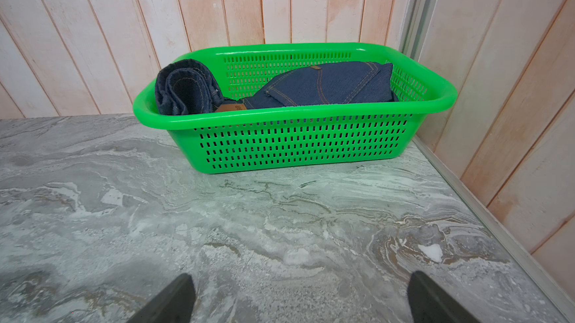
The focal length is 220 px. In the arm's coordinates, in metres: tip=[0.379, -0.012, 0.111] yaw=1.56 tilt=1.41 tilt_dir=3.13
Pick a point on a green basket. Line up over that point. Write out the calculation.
Green basket: pixel (324, 134)
Going straight down, the gripper lands: below the image
Error right in the image ≈ 0.030 m
Error up in the image ≈ 0.173 m
Image right, in the arm's axes = (cos(yaw), sin(yaw)) = (cos(1.56), sin(1.56)) = (0.011, 1.000)
Image up, in the arm's axes = (-sin(yaw), cos(yaw)) = (-1.000, 0.011)
Move = error right × image right + error up × image up = 0.030 × (0.011, 1.000) + 0.173 × (-1.000, 0.011) = (-0.173, 0.032) m
Target = tip + move = (0.379, -0.012) + (-0.173, 0.032) = (0.206, 0.020) m
Length of the move = √((-0.173)² + 0.032²) = 0.176 m
Lined up to begin with (within 0.02 m)? 0.176 ≥ 0.02, so no
